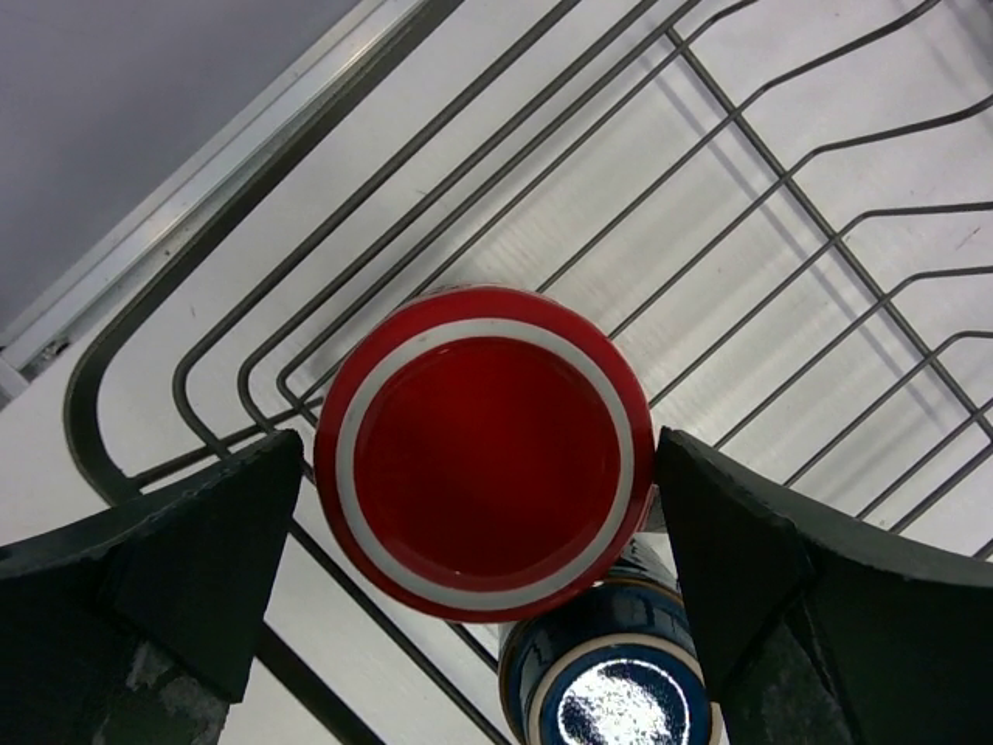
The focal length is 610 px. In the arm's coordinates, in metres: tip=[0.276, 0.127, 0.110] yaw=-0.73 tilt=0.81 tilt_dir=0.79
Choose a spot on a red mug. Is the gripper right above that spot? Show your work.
Red mug: at (484, 436)
Where the gripper would land: (472, 477)
Error right in the picture ≈ 0.003 m
Error up in the picture ≈ 0.010 m
Picture right, in the arm's axes = (cos(yaw), sin(yaw)) = (cos(-0.73), sin(-0.73)) = (0.745, -0.667)
Picture up, in the arm's axes = (-sin(yaw), cos(yaw)) = (0.667, 0.745)
Move = error right * picture right + error up * picture up = 0.003 * (0.745, -0.667) + 0.010 * (0.667, 0.745) = (0.009, 0.005) m
Target = tip + move = (0.276, 0.127) + (0.009, 0.005) = (0.285, 0.132) m
Length of the move = sqrt(0.009^2 + 0.005^2) = 0.010 m
Lined up (within 0.02 m)? 0.010 < 0.02, so yes
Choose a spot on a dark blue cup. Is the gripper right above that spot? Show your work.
Dark blue cup: at (615, 697)
Where the gripper would land: (472, 477)
Error right in the picture ≈ 0.036 m
Error up in the picture ≈ -0.057 m
Picture right, in the arm's axes = (cos(yaw), sin(yaw)) = (cos(-0.73), sin(-0.73)) = (0.745, -0.667)
Picture up, in the arm's axes = (-sin(yaw), cos(yaw)) = (0.667, 0.745)
Move = error right * picture right + error up * picture up = 0.036 * (0.745, -0.667) + (-0.057) * (0.667, 0.745) = (-0.011, -0.066) m
Target = tip + move = (0.276, 0.127) + (-0.011, -0.066) = (0.265, 0.061) m
Length of the move = sqrt((-0.011)^2 + (-0.066)^2) = 0.067 m
Lined up (within 0.02 m)? 0.067 >= 0.02, so no
